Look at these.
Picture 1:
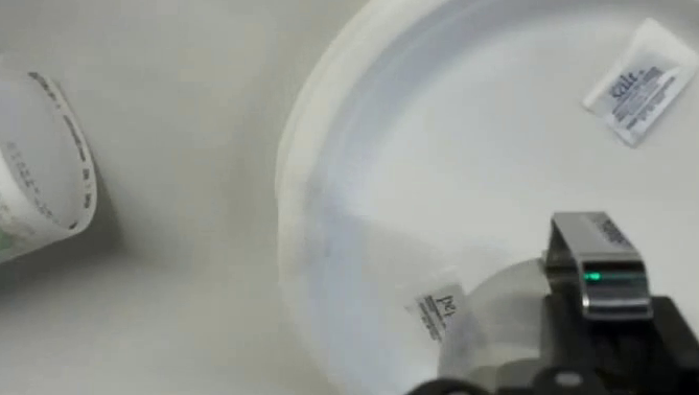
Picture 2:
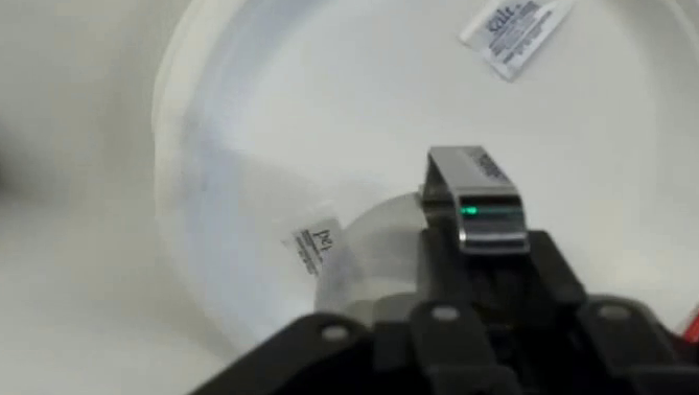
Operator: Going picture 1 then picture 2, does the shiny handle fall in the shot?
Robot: No
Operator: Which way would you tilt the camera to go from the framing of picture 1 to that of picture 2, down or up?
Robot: Down
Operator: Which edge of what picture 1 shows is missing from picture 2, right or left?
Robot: Left
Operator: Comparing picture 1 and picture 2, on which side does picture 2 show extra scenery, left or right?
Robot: Right
